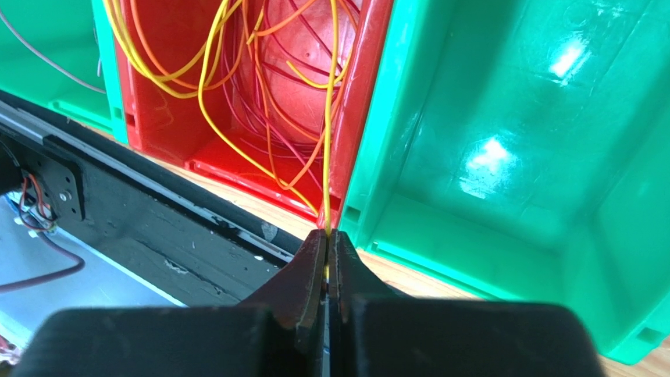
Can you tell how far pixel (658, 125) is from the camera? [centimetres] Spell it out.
Sixteen centimetres
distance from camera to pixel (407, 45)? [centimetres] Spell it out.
Twelve centimetres
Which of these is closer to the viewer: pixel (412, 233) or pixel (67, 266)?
Pixel (412, 233)
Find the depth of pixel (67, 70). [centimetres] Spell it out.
Twenty-six centimetres
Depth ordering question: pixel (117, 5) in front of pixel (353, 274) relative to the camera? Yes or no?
No
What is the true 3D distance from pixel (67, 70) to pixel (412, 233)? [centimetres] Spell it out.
Twenty-six centimetres
